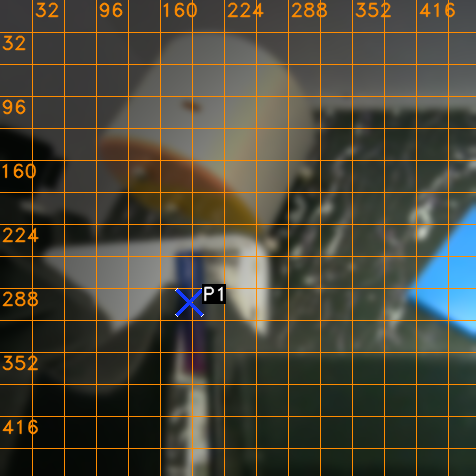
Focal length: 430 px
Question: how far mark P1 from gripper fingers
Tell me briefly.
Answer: Estimated at 6 millimeters.

